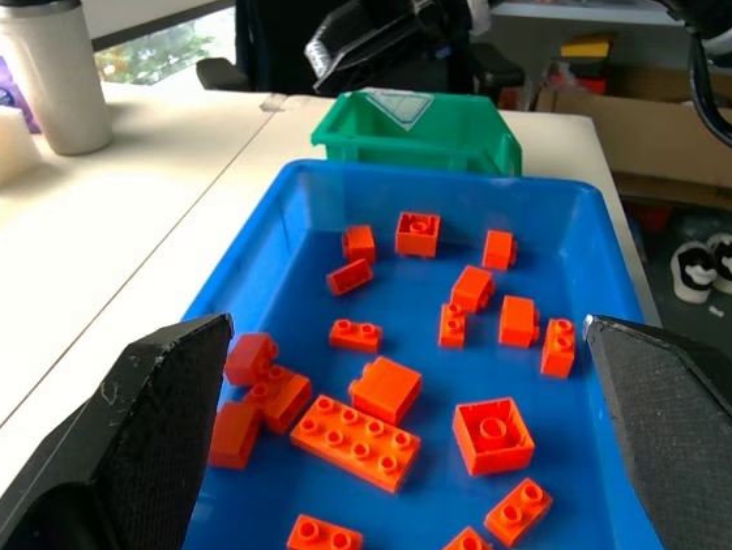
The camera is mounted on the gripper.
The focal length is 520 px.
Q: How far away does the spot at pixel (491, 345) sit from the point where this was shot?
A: It's about 31.1 centimetres away.
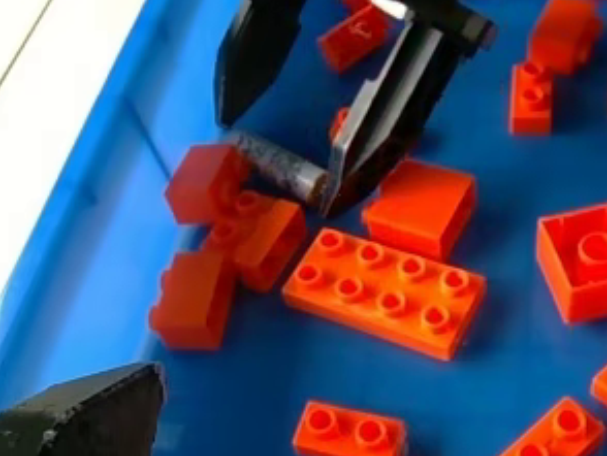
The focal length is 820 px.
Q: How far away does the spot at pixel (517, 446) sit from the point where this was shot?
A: It's about 20.8 centimetres away.
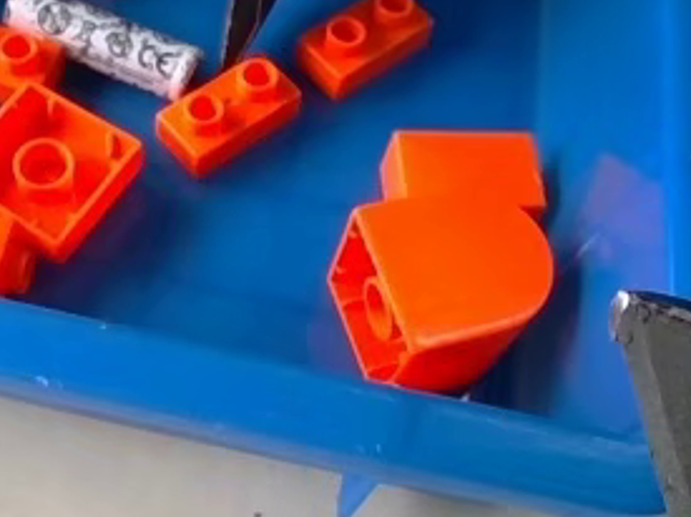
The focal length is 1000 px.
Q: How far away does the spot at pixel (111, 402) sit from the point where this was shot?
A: It's about 13.3 centimetres away.
